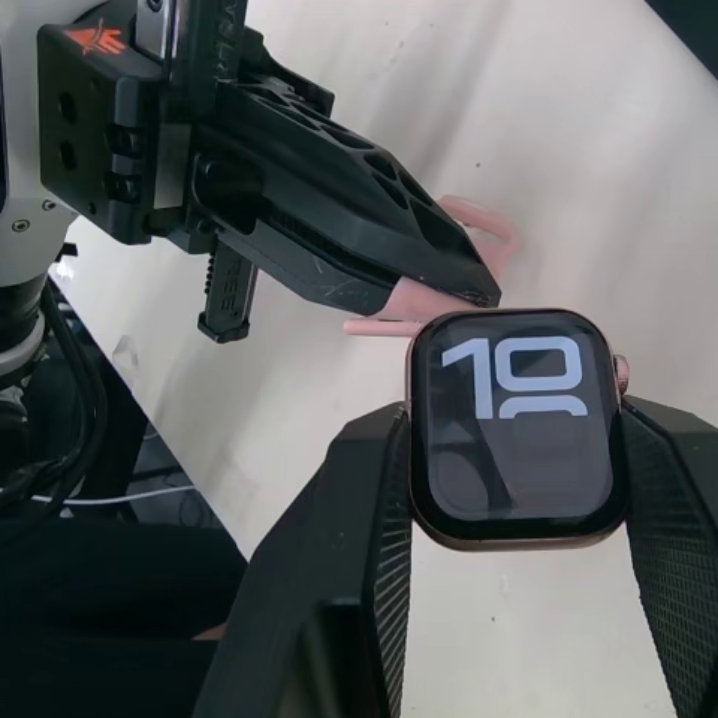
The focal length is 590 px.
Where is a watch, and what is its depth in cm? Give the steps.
Pixel: (516, 455)
Endpoints: (517, 310), (517, 548)
Size in pixels = 548 − 310 = 238 px
Actual size ≈ 4.0 cm
Depth = focal length × actual size ÷ size in pixels = 590 × 4.0 ÷ 238 = 9.9 cm
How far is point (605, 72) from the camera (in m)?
0.188
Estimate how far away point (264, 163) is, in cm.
12.1
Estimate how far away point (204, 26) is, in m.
0.117
